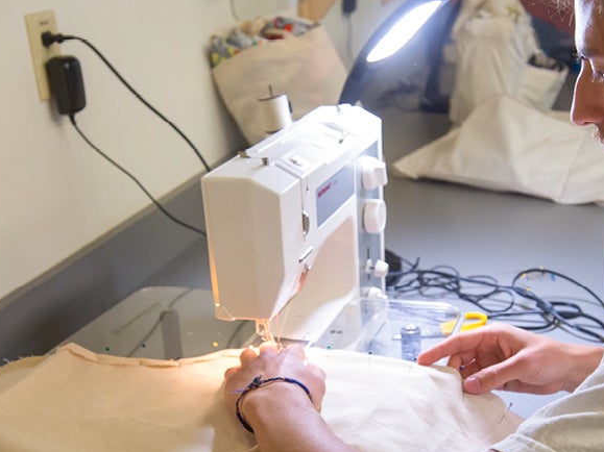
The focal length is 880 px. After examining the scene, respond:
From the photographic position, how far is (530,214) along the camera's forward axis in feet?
6.05

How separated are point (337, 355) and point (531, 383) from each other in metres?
0.24

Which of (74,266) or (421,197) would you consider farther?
(421,197)

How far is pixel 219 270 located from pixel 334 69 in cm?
101

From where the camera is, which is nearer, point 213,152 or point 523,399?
point 523,399

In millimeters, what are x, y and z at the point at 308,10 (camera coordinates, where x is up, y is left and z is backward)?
(544, -18, -2243)

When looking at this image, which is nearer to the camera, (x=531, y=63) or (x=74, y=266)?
(x=74, y=266)

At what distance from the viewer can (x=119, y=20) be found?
1.52 metres

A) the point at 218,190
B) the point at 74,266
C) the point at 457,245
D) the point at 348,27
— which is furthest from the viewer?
the point at 348,27

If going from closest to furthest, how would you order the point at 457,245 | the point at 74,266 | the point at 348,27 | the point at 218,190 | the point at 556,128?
1. the point at 218,190
2. the point at 74,266
3. the point at 457,245
4. the point at 556,128
5. the point at 348,27

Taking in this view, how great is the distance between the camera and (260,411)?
93 cm

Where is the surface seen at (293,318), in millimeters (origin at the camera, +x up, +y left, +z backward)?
(-128, 11, -1224)

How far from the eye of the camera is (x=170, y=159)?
1706mm

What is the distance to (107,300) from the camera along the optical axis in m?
1.49

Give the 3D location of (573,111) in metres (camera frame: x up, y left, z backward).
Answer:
(0.11, -0.27, -0.86)

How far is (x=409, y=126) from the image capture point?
258 cm

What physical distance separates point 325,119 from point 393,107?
1638mm

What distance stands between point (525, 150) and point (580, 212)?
0.23 meters

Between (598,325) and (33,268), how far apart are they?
34.2 inches

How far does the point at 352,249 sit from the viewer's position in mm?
1274

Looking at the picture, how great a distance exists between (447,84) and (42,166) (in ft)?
5.74

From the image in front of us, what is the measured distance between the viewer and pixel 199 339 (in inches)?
50.4

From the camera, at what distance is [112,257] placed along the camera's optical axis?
1.49 meters
